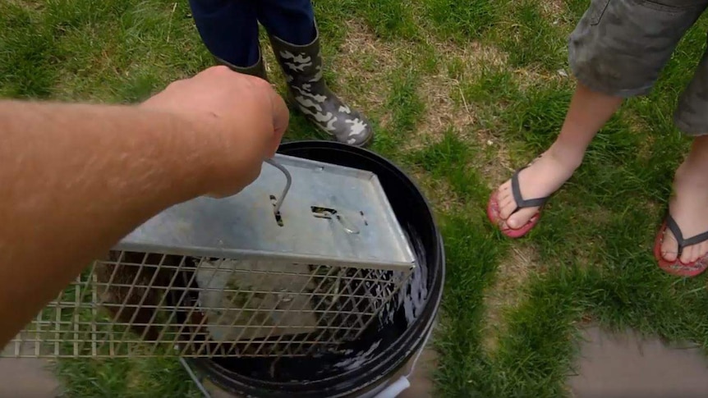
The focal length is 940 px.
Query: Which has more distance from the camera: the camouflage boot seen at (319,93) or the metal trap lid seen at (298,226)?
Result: Checking the metal trap lid seen at (298,226) against the camouflage boot seen at (319,93), the farther from the camera turns out to be the camouflage boot.
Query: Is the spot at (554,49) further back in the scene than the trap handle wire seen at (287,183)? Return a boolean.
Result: true
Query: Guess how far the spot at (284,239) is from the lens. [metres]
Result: The spot at (284,239) has a depth from the camera of 0.969 metres.
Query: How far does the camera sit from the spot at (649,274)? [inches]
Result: The spot at (649,274) appears at a camera distance of 53.9 inches.
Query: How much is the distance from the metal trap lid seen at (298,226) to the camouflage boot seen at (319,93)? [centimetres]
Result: As the crow flies, the metal trap lid seen at (298,226) to the camouflage boot seen at (319,93) is 47.0 centimetres.
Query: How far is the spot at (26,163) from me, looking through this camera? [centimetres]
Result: The estimated depth of the spot at (26,163) from the camera is 72.7 centimetres.
